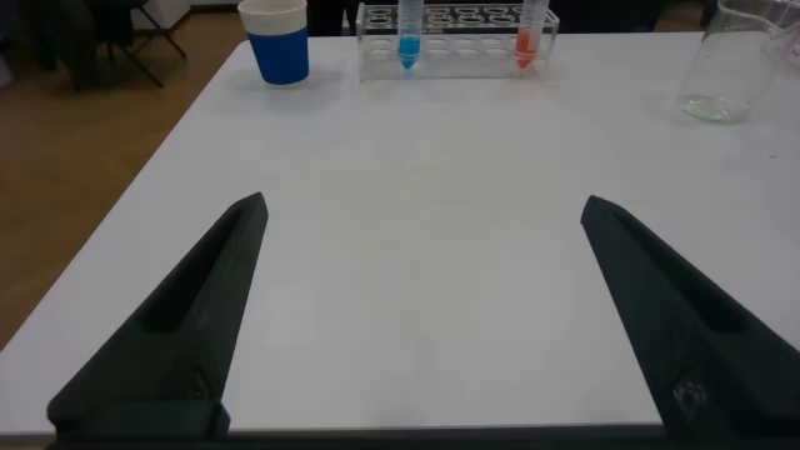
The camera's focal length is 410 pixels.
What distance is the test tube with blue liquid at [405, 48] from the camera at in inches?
19.3 in
